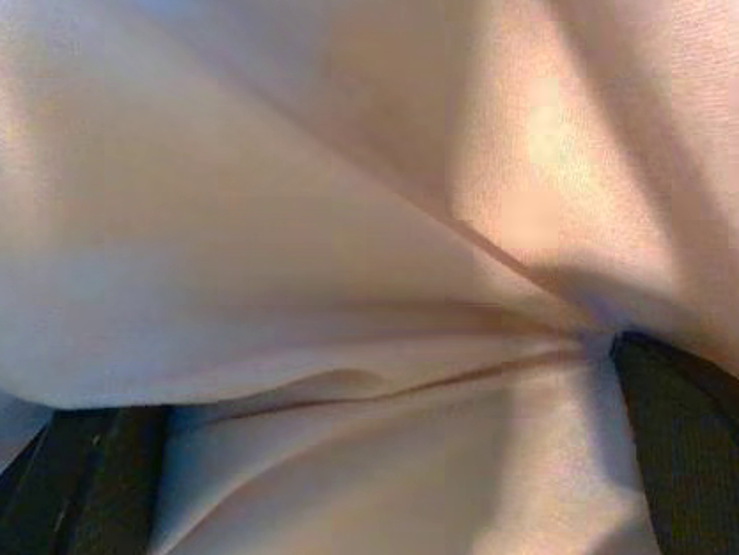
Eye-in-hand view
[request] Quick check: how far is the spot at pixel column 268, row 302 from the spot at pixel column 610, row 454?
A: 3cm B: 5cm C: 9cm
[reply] B
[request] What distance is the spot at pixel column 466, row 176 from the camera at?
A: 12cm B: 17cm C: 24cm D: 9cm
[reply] D
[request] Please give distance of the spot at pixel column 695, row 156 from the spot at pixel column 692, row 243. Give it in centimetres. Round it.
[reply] 1cm
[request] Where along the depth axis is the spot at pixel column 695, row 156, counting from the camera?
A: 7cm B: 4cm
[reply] A
